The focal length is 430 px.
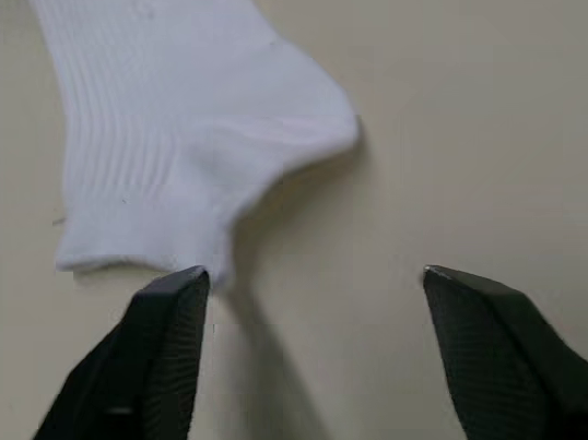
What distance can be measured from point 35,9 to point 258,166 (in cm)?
13.5

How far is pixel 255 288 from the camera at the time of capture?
0.381ft

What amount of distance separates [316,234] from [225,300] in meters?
0.031

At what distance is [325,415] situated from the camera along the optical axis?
0.330ft

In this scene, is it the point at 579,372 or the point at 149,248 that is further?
the point at 149,248

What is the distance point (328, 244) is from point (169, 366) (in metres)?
0.061

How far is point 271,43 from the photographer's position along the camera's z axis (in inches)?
5.92

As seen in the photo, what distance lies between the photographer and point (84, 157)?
0.141m

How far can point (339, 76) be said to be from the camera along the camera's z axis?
14.0cm

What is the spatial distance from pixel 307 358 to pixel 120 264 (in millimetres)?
61

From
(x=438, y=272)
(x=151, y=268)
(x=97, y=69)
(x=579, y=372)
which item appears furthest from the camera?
(x=97, y=69)

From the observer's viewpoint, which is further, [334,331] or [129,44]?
[129,44]

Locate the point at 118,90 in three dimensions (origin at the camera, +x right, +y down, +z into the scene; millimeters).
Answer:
(-63, -47, 153)

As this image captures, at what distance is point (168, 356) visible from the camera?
68mm

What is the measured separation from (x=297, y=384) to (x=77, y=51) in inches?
5.86

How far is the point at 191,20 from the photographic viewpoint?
16.1 cm

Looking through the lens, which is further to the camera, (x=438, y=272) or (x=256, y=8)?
(x=256, y=8)

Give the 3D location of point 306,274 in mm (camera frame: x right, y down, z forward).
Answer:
(3, 15, 116)

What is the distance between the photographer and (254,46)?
5.93 inches

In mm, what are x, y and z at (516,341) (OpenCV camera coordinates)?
(34, 19, 65)

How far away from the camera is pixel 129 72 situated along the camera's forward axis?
6.14 inches

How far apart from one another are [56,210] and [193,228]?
0.048m

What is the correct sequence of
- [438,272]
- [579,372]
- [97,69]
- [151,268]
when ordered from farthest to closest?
[97,69] > [151,268] > [438,272] > [579,372]
